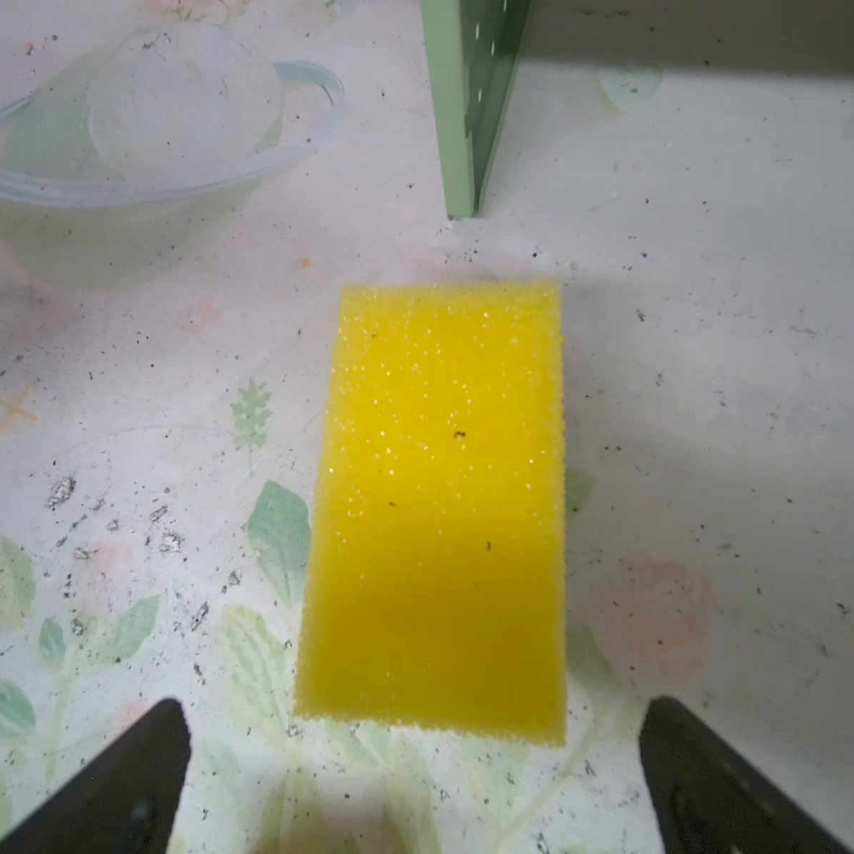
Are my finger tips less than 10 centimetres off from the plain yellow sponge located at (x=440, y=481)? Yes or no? Yes
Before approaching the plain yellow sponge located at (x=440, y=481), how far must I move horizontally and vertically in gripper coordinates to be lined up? Right: 0.8 centimetres and up: 2.3 centimetres
